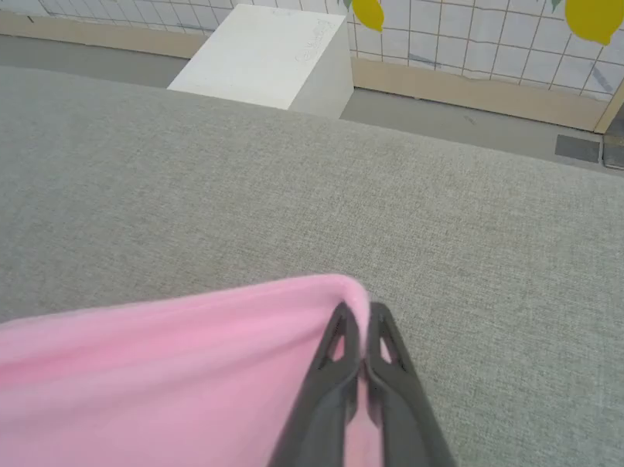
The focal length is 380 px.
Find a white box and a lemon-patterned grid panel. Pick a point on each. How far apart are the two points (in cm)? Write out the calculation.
White box: at (269, 57), depth: about 61.5 cm
Lemon-patterned grid panel: at (510, 34), depth: about 56.2 cm
Offset across the image: about 37.1 cm
Depth offset = 61.5 - 56.2 = 5.3 cm
Total distance = sqrt(offset across the image^2 + depth offset^2) = sqrt(37.1^2 + 5.3^2) = 37.5 cm
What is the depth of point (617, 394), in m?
0.140
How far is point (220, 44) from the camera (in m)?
0.646
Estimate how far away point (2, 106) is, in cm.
27.2
